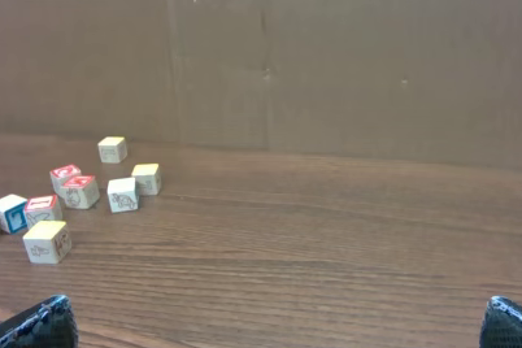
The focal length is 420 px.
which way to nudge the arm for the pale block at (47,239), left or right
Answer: Left.
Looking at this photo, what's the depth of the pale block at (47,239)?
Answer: The camera is 40.0cm from the pale block at (47,239).
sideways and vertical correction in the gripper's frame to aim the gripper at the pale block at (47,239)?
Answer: The in-plane displacement from the gripper axis to the pale block at (47,239) amounts to 22.0cm to the left and 15.9cm down.
